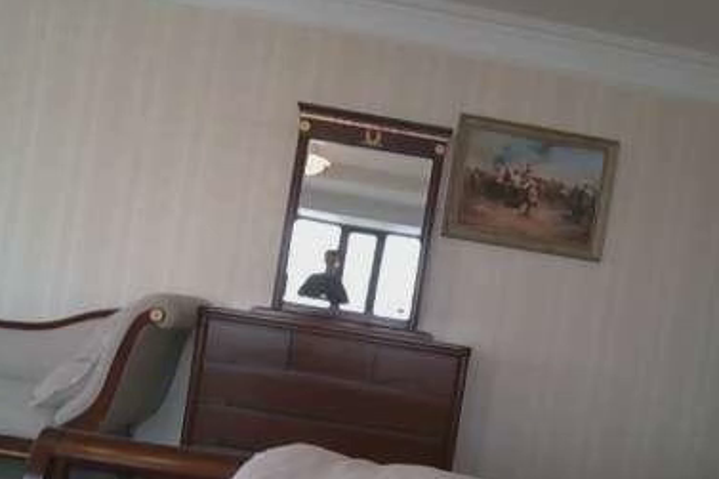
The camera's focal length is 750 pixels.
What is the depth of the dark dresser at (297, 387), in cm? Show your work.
True size ≈ 113.9 cm
Edges: (190, 373), (459, 409)
Size in pixels = √((459 - 190)² + (409 - 373)²) = 271 px
Distance = focal length · true size / size in pixels = 750 · 113.9 / 271 = 315.2 cm
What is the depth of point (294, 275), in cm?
360.2
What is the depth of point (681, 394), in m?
3.839
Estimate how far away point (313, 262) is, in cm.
361.3
